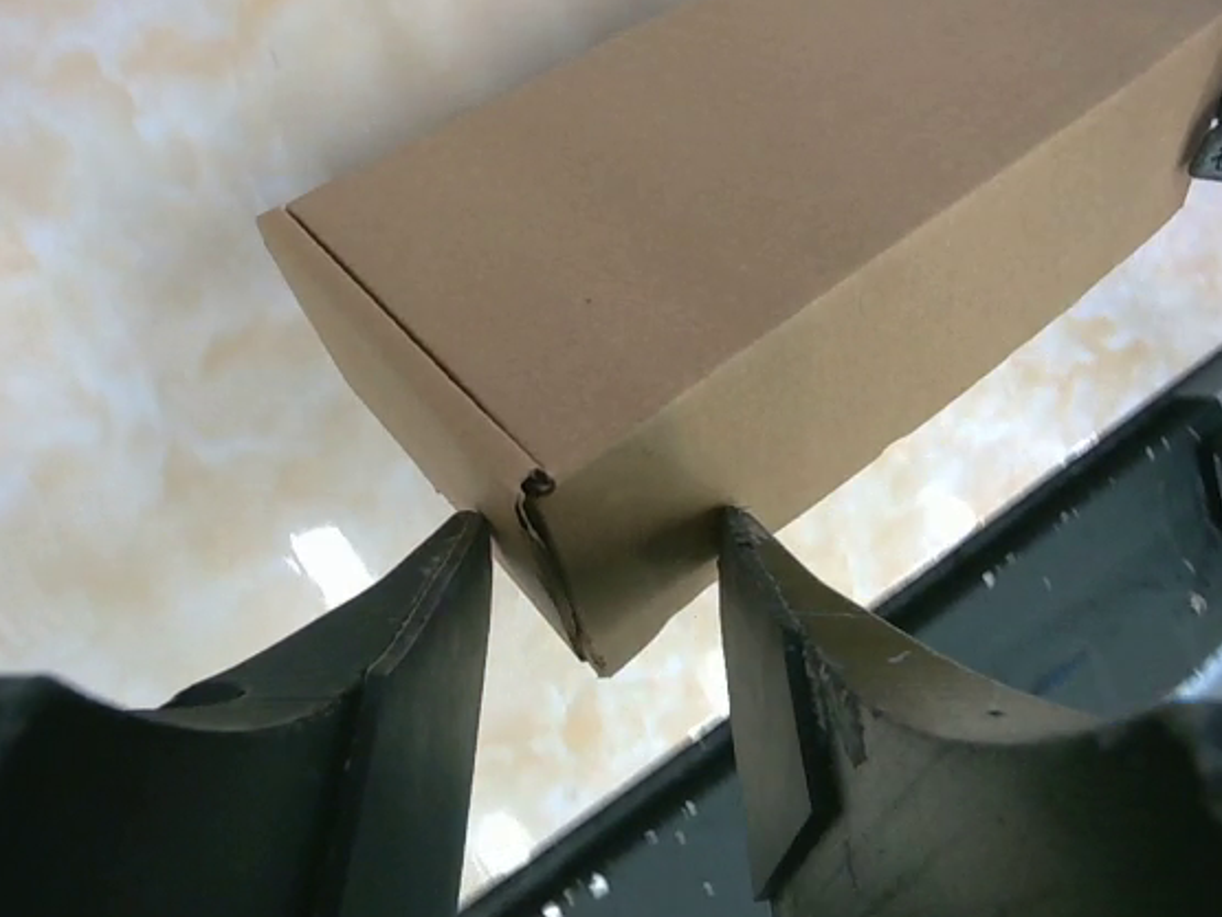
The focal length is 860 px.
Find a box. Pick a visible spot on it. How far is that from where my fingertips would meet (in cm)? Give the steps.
Where the fingertips would meet: at (605, 534), depth ≈ 14.9 cm
Box: at (680, 278), depth ≈ 13.6 cm
Ahead = object depth - fingertip depth = 13.6 - 14.9 = -1.3 cm
Right of the fingertips ≈ 1.2 cm
Down from the fingertips ≈ -4.2 cm
Distance = sqrt(ahead^2 + right^2 + down^2) = sqrt((-1.3)^2 + 1.2^2 + (-4.2)^2) = 4.6 cm
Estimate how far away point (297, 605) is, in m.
0.229
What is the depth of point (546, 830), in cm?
26.9
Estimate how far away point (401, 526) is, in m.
0.238
